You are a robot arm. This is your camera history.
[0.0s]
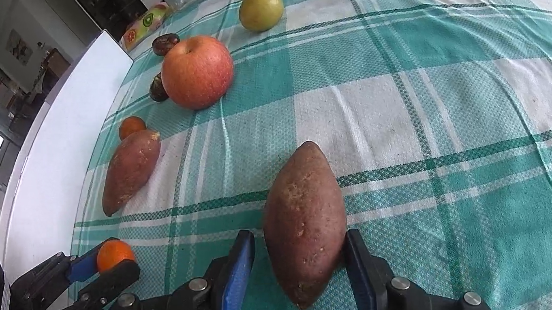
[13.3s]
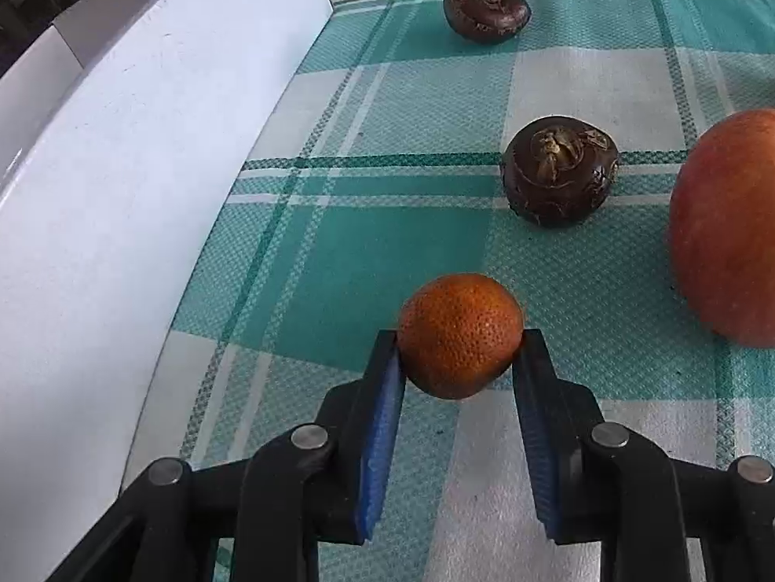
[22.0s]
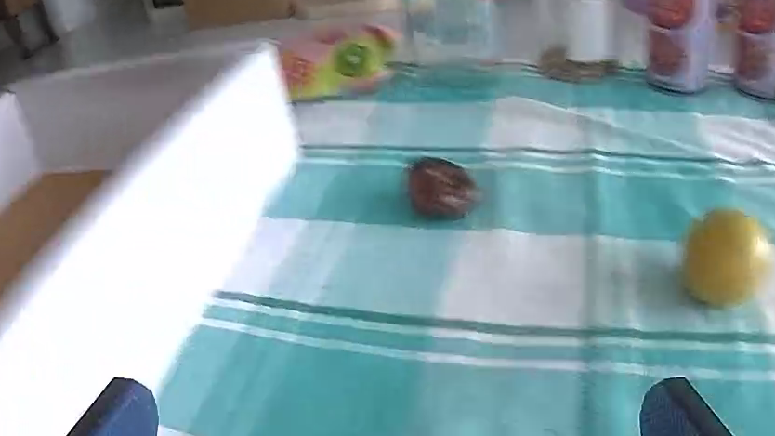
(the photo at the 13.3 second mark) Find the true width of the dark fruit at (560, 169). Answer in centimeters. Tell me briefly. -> The estimated width of the dark fruit at (560, 169) is 4.1 cm.
